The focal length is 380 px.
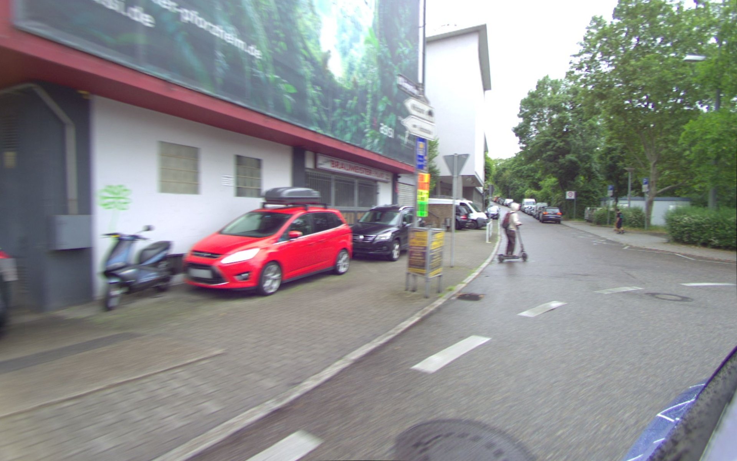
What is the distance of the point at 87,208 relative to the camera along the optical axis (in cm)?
619

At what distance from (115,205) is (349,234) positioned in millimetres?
5178

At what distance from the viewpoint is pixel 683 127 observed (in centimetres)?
2208

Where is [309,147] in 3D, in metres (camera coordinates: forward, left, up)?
(11.47, 1.63, 2.28)

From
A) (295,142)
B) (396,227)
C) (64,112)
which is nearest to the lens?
(64,112)

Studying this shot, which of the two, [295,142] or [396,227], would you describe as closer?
[295,142]

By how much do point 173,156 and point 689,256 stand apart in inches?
687

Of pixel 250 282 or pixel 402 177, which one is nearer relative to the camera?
pixel 250 282

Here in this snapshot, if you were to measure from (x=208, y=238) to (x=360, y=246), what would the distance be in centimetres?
504

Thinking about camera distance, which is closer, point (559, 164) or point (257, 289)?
point (257, 289)

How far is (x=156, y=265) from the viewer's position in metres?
6.68

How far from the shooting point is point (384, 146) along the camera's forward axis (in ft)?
48.0

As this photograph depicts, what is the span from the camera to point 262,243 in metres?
7.09

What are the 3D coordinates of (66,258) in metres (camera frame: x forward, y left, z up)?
(5.94, 4.64, -0.48)

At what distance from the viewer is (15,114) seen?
5.92 m

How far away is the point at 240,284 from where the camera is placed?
666cm

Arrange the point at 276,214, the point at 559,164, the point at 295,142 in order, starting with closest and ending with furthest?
1. the point at 276,214
2. the point at 295,142
3. the point at 559,164

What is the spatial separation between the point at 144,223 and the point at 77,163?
151cm

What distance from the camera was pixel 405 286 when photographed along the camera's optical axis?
8.36 m

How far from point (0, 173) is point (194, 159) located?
9.98 ft

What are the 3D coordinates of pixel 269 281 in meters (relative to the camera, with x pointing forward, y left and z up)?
(7.09, 1.75, -1.00)

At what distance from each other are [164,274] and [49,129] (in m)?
2.74

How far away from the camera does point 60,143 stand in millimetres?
5805
